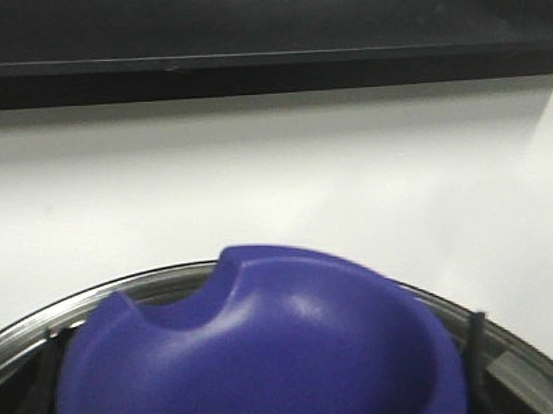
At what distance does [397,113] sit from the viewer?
0.465m

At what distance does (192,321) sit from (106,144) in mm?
313

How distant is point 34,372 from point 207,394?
0.076 feet

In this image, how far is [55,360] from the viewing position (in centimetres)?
9.2

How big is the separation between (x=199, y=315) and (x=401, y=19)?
1.088 feet

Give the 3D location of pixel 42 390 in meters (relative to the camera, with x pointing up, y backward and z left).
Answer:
(-0.023, -0.085, 0.030)

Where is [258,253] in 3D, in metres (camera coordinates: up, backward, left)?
(-0.007, -0.105, 0.003)

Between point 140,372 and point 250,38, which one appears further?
point 250,38

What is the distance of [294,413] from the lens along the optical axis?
3.66 inches

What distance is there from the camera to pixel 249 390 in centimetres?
9.4

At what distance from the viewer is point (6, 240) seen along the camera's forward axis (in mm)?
388

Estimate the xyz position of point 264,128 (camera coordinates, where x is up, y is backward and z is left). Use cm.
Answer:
(5.1, -43.1, 0.8)

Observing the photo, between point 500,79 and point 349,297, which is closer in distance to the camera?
point 349,297

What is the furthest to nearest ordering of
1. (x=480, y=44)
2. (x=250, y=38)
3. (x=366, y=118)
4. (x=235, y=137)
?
1. (x=366, y=118)
2. (x=235, y=137)
3. (x=480, y=44)
4. (x=250, y=38)

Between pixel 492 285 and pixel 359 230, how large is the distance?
138 millimetres

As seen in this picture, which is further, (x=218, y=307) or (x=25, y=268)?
(x=25, y=268)

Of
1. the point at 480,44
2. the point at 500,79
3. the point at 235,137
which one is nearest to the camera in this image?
the point at 480,44

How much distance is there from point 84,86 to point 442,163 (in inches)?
10.95

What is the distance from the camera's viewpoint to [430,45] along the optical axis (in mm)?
395

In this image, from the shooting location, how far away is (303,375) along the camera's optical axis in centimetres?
9.6

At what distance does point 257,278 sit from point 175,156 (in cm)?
31.9

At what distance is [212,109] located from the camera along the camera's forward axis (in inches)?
16.29

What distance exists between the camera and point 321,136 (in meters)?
0.448
